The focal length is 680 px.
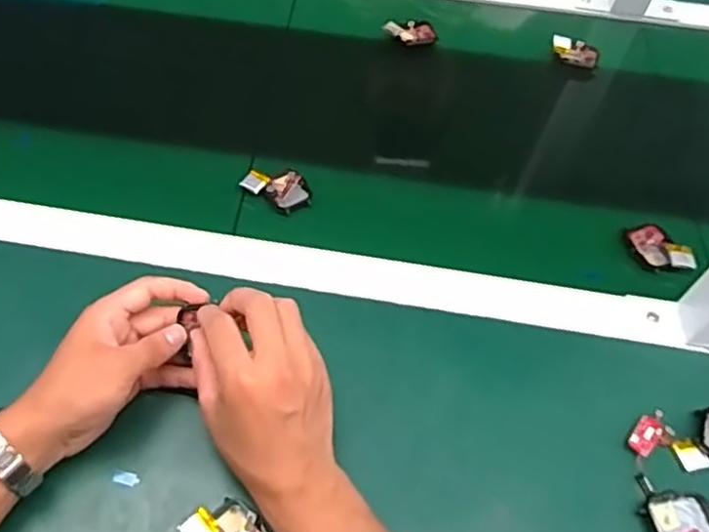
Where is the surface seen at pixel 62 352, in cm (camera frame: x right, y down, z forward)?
(-19.1, 5.6, 42.8)

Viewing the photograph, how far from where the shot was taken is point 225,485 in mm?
459

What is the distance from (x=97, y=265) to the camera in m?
0.542

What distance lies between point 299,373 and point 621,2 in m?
0.614

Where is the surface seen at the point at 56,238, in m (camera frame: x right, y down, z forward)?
(-0.257, -0.024, 0.556)

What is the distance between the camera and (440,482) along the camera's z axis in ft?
1.599

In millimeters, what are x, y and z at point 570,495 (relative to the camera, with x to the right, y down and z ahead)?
(140, 151, 488)

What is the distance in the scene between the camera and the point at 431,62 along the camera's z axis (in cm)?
112.3

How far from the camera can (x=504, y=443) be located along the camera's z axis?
508 millimetres

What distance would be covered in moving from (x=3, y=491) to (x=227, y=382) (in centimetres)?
15.3

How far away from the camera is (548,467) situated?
0.498 meters

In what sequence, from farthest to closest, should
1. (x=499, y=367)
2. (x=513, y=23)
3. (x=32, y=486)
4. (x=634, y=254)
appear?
1. (x=513, y=23)
2. (x=634, y=254)
3. (x=499, y=367)
4. (x=32, y=486)

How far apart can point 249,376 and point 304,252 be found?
18.8cm

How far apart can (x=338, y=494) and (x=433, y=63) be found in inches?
33.72

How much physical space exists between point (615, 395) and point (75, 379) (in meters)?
0.380

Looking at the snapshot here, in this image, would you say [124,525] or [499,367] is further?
[499,367]

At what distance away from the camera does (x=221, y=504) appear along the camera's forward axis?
1.479ft

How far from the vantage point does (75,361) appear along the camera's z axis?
419 mm

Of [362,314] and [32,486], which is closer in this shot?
[32,486]

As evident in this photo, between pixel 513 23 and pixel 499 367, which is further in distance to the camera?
pixel 513 23

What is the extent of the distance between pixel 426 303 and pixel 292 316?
15.9 cm

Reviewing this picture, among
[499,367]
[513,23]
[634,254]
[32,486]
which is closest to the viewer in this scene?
[32,486]

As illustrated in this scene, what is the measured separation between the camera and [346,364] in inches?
20.38
